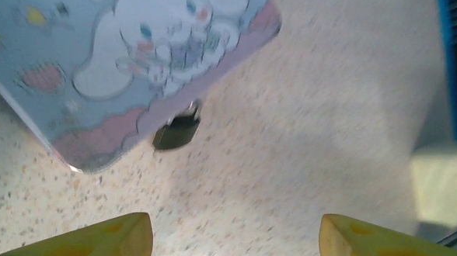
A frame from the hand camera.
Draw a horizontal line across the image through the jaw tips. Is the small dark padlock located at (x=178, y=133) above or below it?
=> above
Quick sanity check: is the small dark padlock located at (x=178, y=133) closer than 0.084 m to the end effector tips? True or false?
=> false
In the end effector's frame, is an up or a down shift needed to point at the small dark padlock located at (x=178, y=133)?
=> down
